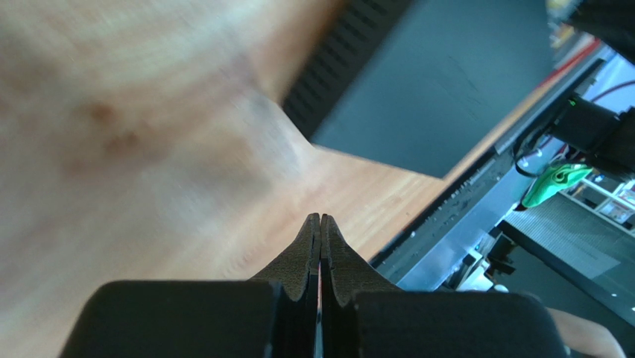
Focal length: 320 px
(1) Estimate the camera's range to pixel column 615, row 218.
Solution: 376.1 centimeters
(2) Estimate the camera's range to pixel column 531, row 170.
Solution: 55.9 centimeters
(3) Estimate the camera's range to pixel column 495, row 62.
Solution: 16.1 centimeters
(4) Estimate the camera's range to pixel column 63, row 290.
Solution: 11.7 centimeters
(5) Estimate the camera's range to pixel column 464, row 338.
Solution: 3.0 centimeters
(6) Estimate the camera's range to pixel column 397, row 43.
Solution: 11.1 centimeters
